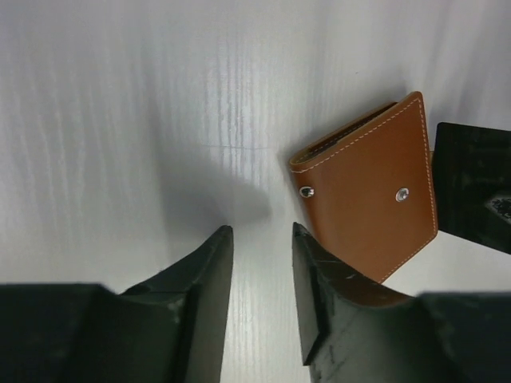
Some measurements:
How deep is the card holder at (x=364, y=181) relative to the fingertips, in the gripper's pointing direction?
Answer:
2.6 cm.
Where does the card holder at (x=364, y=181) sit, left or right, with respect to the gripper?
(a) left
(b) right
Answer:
(b) right
